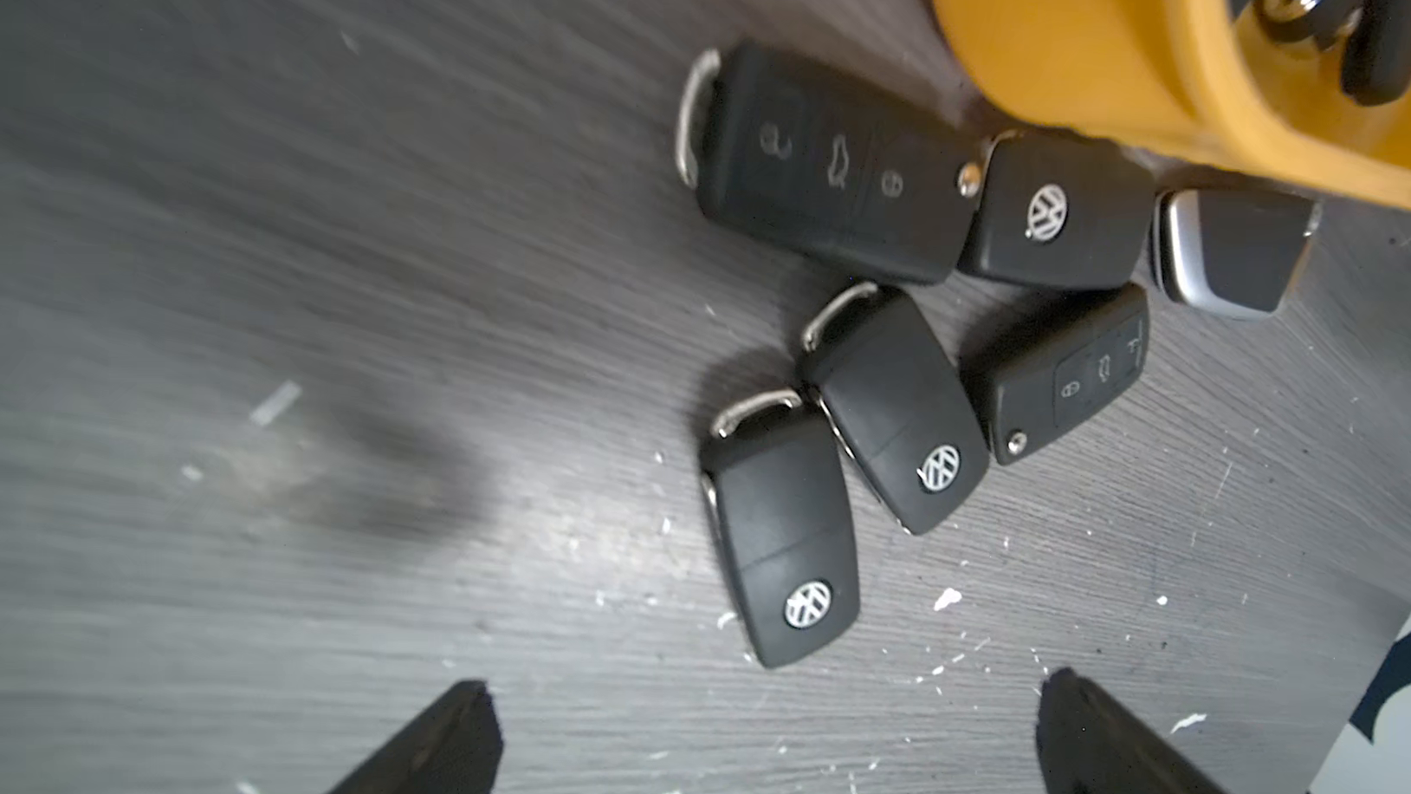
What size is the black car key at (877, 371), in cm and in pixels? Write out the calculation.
True size ≈ 6.3 cm
Endpoints: (832, 300), (960, 502)
Apparent size = sqrt((960 - 832)^2 + (502 - 300)^2) = 239 px
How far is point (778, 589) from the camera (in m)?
0.141
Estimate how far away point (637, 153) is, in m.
0.114
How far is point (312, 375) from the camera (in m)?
0.101
